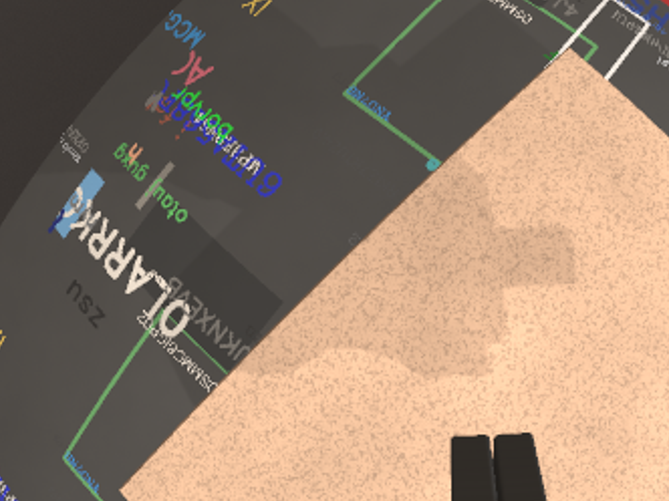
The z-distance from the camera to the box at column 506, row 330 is 0.142 metres.
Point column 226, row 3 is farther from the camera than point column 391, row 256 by 0.134 metres.
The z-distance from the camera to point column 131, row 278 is 0.264 metres.
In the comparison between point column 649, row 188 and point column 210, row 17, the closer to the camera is point column 649, row 188.
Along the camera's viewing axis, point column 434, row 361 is 0.144 metres out.
